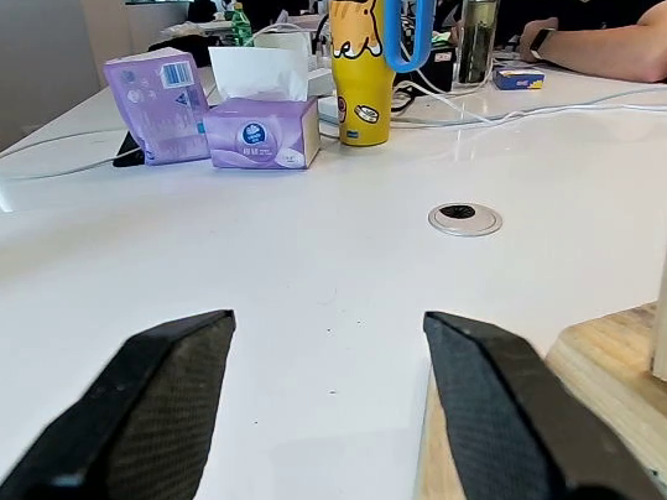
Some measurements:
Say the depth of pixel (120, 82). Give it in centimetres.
44.4 cm
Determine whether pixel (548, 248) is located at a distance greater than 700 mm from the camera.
no
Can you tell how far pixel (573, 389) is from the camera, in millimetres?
172 mm
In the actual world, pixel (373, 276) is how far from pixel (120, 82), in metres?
0.382 m
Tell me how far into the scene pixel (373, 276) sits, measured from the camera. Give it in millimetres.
267 mm
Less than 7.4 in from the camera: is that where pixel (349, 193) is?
no
